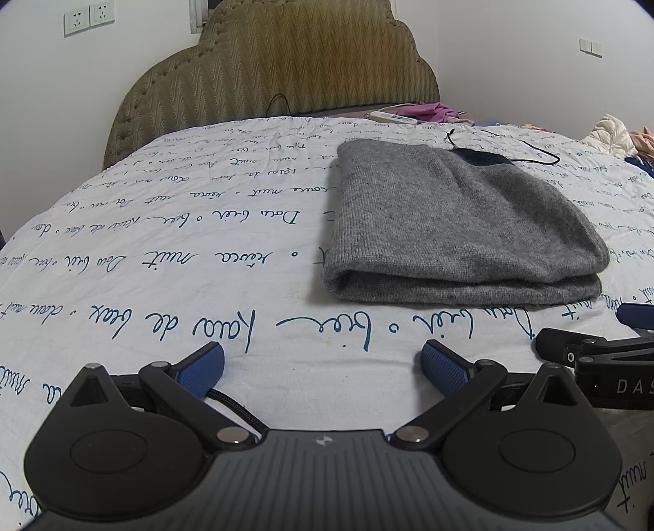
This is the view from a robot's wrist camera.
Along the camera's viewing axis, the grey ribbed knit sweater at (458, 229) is 202 millimetres out.
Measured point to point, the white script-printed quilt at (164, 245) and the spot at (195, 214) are 58 millimetres apart.
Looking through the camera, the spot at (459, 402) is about 70 millimetres away.
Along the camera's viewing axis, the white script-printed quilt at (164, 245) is 230 millimetres out.
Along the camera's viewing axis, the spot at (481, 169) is 254 millimetres out.
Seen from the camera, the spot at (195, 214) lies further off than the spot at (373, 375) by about 140 millimetres.
